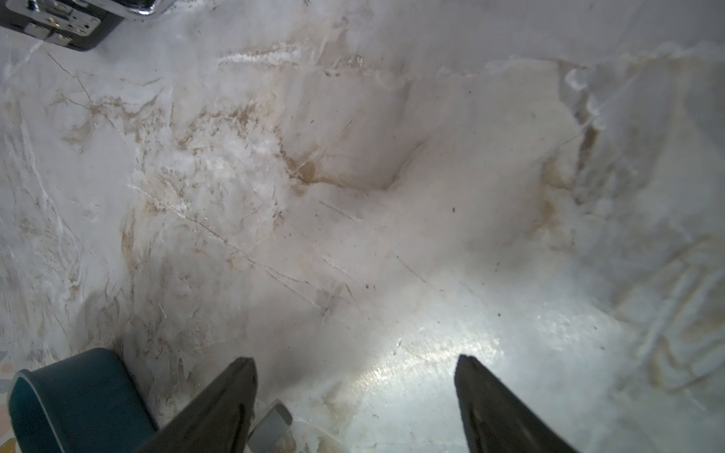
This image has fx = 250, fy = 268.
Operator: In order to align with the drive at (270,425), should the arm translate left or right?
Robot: left
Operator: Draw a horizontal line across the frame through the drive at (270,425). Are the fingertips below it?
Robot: no
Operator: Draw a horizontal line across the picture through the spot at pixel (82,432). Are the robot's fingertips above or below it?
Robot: above
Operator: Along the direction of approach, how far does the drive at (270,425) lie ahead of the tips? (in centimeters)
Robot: 5.0
